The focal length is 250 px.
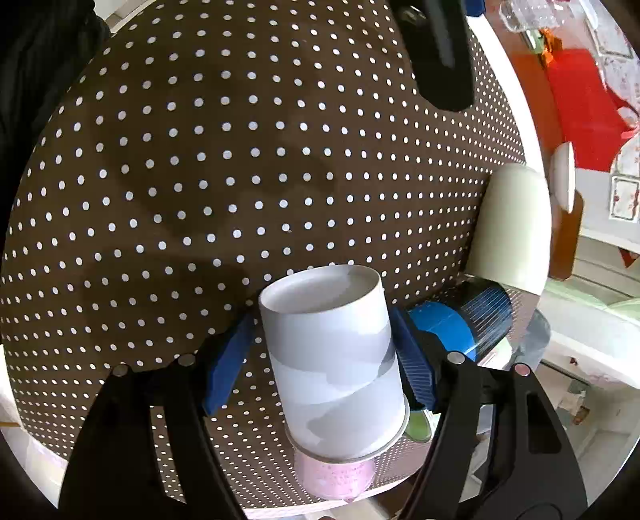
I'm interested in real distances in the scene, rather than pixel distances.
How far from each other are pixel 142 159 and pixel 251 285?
0.090 metres

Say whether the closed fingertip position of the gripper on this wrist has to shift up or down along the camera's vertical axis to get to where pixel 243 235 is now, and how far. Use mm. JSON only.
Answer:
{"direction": "up", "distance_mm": 43}

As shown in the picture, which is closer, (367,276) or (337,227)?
(367,276)

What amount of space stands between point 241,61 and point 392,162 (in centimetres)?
11.5

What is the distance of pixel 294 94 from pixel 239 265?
9.9 cm

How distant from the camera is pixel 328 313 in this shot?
3.21 inches

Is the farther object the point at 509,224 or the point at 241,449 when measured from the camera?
the point at 509,224

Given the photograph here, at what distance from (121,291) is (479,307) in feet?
0.866

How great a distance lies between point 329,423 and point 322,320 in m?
0.053

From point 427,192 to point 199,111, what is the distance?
0.543 feet

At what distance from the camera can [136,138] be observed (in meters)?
0.087

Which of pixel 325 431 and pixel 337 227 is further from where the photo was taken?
pixel 337 227

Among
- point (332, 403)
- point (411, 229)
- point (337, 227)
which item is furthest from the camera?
point (411, 229)

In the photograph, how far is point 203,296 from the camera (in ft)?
0.399

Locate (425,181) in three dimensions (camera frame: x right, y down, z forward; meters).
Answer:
(0.080, -0.051, 0.173)

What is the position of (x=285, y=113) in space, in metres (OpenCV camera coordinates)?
(-0.019, -0.073, 0.118)

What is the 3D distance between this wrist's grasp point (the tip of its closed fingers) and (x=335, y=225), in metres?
0.054

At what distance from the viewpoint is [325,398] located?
0.085 metres

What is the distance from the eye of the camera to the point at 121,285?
99 millimetres

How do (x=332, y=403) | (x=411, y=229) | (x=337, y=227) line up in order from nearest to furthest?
(x=332, y=403) < (x=337, y=227) < (x=411, y=229)

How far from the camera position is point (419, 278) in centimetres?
19.5

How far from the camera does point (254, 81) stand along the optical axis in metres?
0.106

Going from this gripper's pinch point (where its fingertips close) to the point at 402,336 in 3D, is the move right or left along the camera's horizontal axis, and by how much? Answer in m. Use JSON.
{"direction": "right", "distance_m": 0.033}

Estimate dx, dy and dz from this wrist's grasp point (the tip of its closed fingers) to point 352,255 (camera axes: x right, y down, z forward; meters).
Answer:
(0.019, -0.031, 0.028)

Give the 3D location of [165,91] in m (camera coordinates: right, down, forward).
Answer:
(-0.078, -0.078, 0.087)

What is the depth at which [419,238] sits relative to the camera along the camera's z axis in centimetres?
18.3

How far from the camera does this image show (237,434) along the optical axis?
15.0 centimetres
